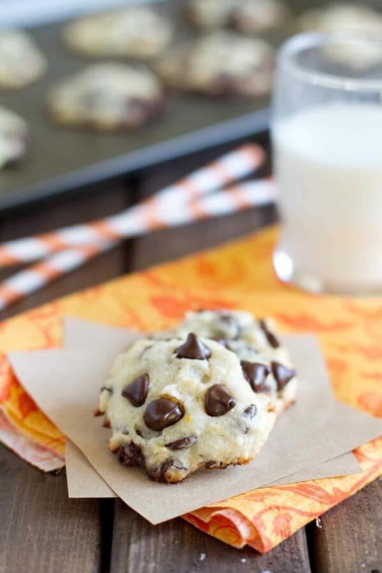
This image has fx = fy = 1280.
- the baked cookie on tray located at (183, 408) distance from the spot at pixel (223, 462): 0.8 inches
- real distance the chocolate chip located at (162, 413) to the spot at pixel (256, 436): 1.2 inches
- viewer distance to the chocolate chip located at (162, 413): 15.8 inches
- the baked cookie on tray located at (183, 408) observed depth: 15.9 inches
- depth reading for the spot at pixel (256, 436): 15.9 inches
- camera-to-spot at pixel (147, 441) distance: 15.9 inches
